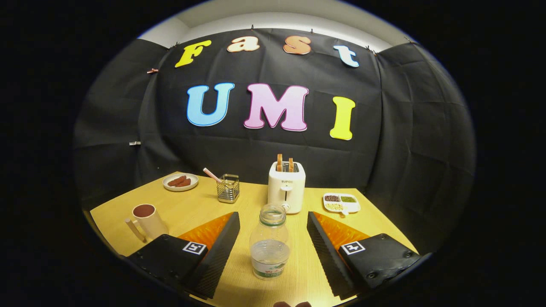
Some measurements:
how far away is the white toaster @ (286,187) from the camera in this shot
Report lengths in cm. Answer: I'd say 42.0 centimetres.
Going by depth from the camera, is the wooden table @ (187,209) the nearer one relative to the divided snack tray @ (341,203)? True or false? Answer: True.
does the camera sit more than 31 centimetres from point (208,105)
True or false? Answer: True.
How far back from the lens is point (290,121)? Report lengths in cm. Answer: Maybe 71.3 centimetres.
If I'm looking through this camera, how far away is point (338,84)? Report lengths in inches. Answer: 26.4 inches or so.
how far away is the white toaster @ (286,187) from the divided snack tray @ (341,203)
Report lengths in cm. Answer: About 26.0 centimetres apart.
